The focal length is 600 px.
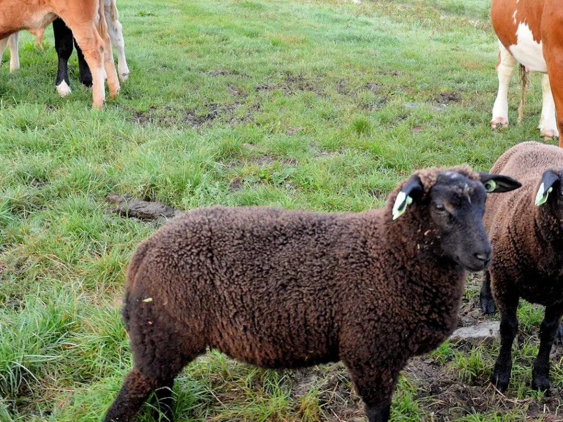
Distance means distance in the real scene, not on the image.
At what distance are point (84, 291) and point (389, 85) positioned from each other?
7.49 m

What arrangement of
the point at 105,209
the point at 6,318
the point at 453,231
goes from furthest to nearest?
the point at 105,209
the point at 6,318
the point at 453,231

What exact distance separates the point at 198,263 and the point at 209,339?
41 centimetres

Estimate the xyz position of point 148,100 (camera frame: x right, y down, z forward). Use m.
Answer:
(-1.97, -1.63, 8.78)

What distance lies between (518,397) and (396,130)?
4.76 meters

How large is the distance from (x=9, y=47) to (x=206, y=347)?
907 cm

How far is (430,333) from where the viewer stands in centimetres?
317

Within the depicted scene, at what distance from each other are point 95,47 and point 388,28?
502 inches

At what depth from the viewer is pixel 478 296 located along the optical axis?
4819 millimetres

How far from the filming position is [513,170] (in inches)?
185

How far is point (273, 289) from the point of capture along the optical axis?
310cm

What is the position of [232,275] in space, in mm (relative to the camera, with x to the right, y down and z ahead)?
(-248, 329, 3098)

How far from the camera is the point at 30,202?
17.9 ft

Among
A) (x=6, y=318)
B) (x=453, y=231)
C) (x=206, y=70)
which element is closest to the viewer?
(x=453, y=231)

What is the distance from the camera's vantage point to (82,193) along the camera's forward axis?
5645 mm

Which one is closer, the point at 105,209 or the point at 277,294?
the point at 277,294

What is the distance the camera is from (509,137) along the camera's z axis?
7803 mm

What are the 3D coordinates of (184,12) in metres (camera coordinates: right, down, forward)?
(-2.90, -5.96, 17.64)

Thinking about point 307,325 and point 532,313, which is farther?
point 532,313

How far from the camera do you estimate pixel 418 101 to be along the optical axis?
31.5 ft

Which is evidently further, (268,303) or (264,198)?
(264,198)

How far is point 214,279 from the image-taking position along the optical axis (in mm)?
3086

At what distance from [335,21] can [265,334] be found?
686 inches
